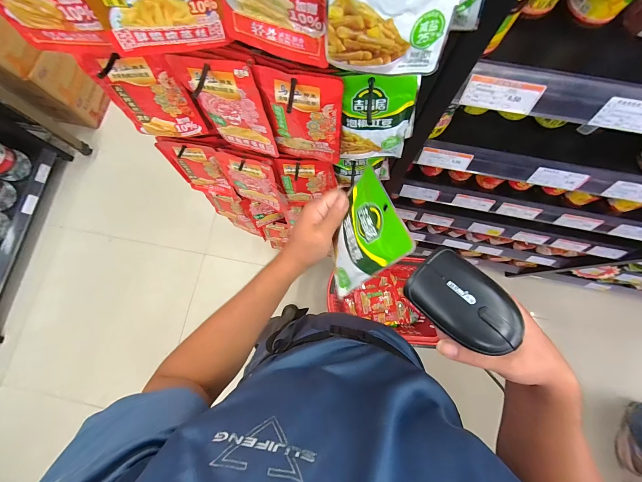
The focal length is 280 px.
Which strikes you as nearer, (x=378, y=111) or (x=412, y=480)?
(x=412, y=480)

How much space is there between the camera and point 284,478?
0.178m

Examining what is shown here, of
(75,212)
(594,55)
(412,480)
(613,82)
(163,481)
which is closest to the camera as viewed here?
(163,481)

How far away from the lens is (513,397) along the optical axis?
12.20 inches

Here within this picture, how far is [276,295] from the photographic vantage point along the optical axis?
0.373m

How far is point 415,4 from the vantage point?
226 mm

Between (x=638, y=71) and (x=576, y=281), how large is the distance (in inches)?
47.80

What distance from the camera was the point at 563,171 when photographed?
51.4cm

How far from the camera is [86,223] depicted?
61.87 inches

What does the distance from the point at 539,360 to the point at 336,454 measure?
0.198m

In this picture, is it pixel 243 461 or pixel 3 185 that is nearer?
pixel 243 461

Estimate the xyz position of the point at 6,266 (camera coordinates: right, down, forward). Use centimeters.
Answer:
(-146.1, 12.0, 128.3)

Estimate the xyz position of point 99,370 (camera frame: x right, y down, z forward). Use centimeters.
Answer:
(-115.6, 67.8, 144.3)

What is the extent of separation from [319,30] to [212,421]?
0.357 meters

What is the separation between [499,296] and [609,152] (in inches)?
20.70

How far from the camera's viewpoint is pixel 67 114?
4.401 ft

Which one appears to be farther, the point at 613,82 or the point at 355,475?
the point at 613,82

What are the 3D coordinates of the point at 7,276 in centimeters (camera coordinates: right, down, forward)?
(-146.4, 16.5, 128.9)

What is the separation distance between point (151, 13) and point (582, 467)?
63.1cm

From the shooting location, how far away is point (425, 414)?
0.295 m

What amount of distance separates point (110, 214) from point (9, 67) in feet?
2.633

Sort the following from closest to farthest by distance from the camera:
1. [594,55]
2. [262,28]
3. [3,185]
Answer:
[262,28]
[594,55]
[3,185]

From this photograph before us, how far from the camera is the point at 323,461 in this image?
0.195 meters
